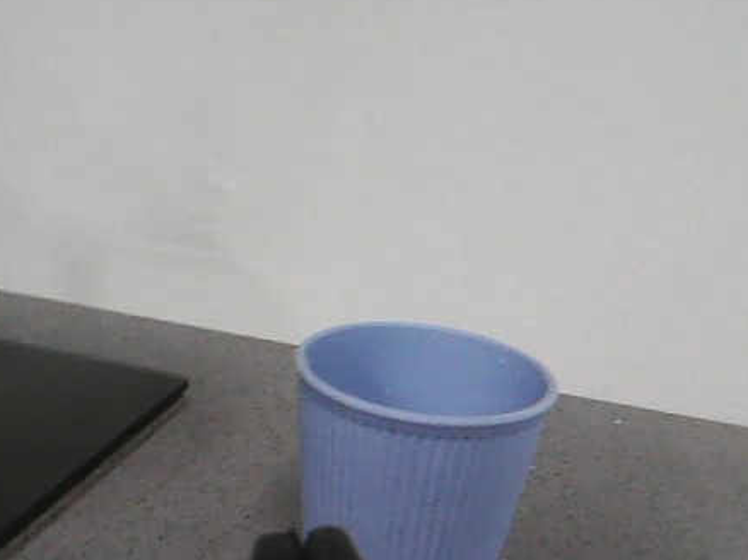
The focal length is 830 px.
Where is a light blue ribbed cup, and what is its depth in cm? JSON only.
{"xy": [424, 417], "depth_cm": 22.6}
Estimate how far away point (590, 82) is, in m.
0.479
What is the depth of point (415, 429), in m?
0.228
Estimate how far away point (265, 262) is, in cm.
56.3
